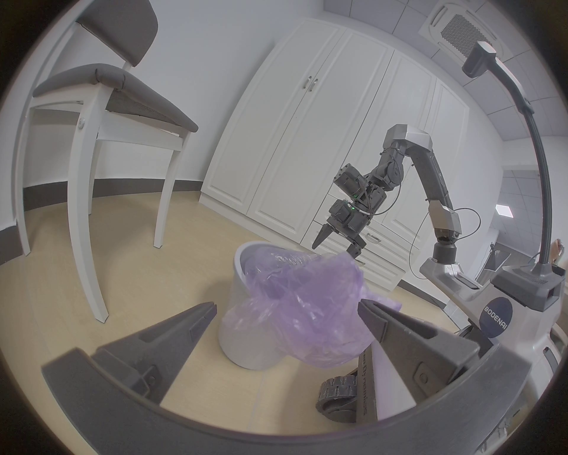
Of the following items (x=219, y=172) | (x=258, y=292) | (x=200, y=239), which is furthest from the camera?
(x=219, y=172)

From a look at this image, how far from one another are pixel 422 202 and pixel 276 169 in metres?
0.992

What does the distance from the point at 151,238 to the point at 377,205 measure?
2.462 feet

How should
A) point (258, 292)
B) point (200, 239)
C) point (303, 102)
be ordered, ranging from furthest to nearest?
point (303, 102) > point (200, 239) > point (258, 292)

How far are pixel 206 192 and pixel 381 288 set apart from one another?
56.58 inches

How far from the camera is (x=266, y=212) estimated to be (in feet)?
3.181

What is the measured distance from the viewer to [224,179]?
38.03 inches

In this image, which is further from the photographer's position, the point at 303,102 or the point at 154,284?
the point at 303,102

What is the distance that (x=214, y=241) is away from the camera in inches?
27.84

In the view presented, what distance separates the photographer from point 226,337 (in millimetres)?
265

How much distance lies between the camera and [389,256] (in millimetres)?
895

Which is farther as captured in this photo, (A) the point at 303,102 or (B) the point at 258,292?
(A) the point at 303,102

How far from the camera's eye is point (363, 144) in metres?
0.786

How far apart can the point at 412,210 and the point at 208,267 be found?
1.183 m

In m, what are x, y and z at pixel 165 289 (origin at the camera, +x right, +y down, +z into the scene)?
(-0.331, 0.173, 0.348)

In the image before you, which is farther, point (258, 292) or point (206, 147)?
point (206, 147)

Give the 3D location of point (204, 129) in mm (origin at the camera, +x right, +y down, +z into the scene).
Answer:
(-589, -739, 953)

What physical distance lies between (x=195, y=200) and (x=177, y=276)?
792 millimetres

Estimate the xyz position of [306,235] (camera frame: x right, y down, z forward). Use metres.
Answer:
(0.149, 0.046, 0.961)

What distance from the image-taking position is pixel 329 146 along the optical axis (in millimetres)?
822

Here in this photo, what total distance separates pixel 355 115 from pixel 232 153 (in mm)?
815

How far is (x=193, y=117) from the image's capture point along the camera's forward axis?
2.594ft

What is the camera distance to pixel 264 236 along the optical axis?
1.021m
